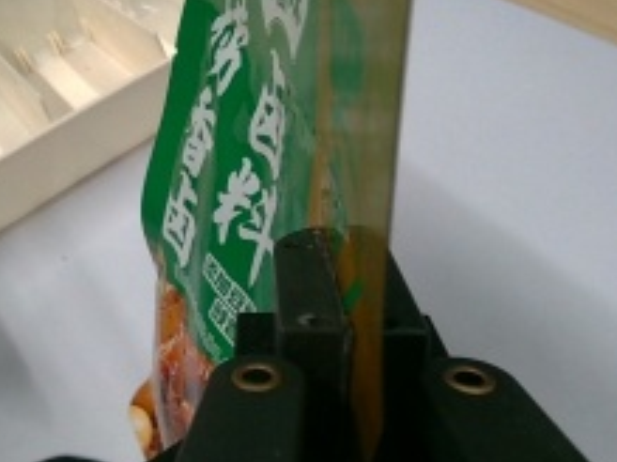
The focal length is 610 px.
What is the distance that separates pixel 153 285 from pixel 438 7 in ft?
0.915

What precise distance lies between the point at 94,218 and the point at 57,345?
77 millimetres

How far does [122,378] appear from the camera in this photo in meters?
0.266

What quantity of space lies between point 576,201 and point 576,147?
0.129ft

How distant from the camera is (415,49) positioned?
0.400 m

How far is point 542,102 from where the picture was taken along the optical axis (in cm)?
35.8

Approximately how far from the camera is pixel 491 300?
27.7 centimetres

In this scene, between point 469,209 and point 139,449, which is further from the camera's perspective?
point 469,209

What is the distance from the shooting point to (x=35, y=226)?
1.072ft

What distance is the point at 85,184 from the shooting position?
343 millimetres

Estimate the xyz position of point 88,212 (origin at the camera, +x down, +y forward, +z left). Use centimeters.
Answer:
(-1.0, 33.0, 12.2)

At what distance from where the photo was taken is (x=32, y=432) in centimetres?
25.4

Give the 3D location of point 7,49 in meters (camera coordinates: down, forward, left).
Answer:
(-0.123, 0.398, 0.204)

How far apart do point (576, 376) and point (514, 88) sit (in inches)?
7.22

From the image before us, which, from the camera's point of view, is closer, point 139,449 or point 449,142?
point 139,449

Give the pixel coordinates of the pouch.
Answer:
[260,133]

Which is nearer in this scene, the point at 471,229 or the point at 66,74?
the point at 471,229

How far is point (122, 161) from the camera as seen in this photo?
1.153ft
